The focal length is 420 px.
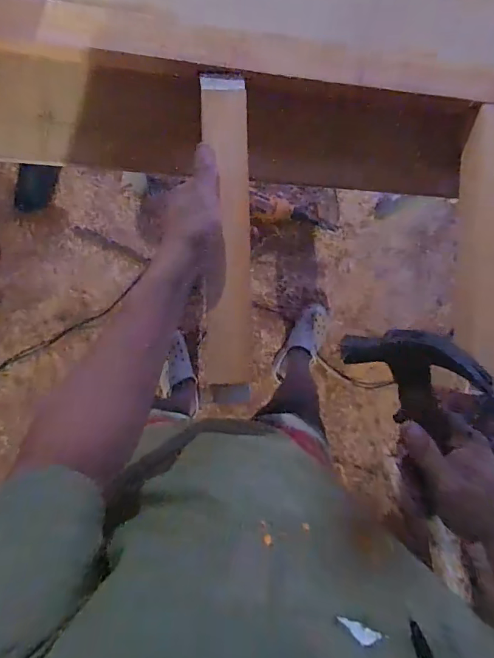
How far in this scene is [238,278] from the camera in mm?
462

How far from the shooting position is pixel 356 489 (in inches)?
56.14

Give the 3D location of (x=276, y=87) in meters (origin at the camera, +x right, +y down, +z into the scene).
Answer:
(0.035, -0.293, 0.461)

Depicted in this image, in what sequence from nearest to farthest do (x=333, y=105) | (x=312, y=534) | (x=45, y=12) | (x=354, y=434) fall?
(x=312, y=534) → (x=45, y=12) → (x=333, y=105) → (x=354, y=434)

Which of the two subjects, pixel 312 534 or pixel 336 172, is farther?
pixel 336 172

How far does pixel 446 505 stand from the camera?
432 millimetres

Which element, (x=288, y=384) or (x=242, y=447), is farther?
(x=288, y=384)

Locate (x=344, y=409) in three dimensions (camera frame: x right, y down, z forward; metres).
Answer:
(0.313, 0.237, 1.441)

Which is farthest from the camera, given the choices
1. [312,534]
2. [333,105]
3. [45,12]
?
[333,105]

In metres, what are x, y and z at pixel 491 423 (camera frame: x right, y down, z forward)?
(0.220, 0.079, 0.411)

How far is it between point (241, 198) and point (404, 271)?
1.15 m

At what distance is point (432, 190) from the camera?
0.52 metres

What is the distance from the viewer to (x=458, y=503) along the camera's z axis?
1.402 ft

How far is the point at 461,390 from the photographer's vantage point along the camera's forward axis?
0.41 m

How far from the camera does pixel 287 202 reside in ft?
4.28

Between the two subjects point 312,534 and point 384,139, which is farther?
point 384,139

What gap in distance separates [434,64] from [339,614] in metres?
0.55

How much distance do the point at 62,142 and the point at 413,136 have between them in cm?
43.7

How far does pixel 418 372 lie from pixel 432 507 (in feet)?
0.41

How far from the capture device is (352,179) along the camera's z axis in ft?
1.72

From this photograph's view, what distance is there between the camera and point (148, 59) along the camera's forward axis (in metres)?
0.43

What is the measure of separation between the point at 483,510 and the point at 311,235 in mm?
1060

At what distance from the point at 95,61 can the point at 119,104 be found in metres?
0.05
